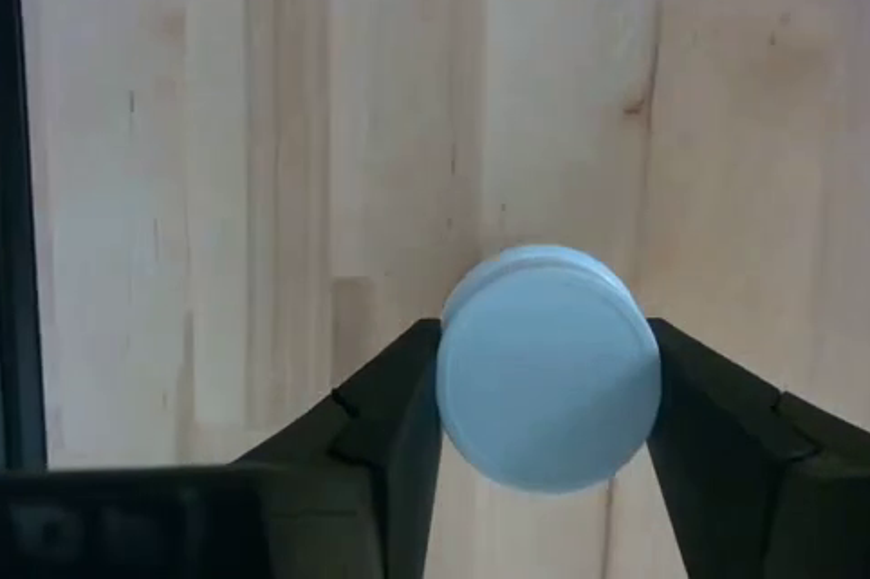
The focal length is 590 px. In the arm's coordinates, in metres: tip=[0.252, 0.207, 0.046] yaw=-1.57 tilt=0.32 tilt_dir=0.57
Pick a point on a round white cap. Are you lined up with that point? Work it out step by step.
Round white cap: pixel (549, 383)
Where the gripper would land: (554, 355)
Offset right in the image ≈ 0.001 m
Offset up in the image ≈ 0.001 m
Image right, in the arm's axes = (cos(yaw), sin(yaw)) = (cos(-1.57), sin(-1.57)) = (0.001, -1.000)
Image up, in the arm's axes = (-sin(yaw), cos(yaw)) = (1.000, 0.001)
Move = offset right × image right + offset up × image up = 0.001 × (0.001, -1.000) + 0.001 × (1.000, 0.001) = (0.001, -0.001) m
Goal = tip + move = (0.252, 0.207) + (0.001, -0.001) = (0.253, 0.206) m
Distance to move = √(0.001² + (-0.001)²) = 0.001 m
Lined up (within 0.02 m)? 0.001 < 0.02, so yes
